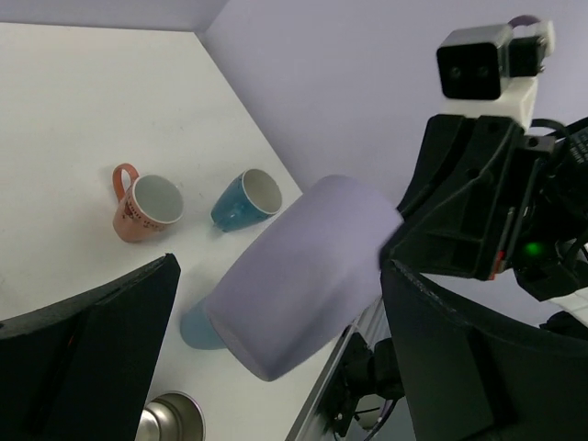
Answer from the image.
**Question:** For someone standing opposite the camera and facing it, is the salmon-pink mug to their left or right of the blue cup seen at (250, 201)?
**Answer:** Right

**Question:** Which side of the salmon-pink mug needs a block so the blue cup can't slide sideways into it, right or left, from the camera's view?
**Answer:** Right

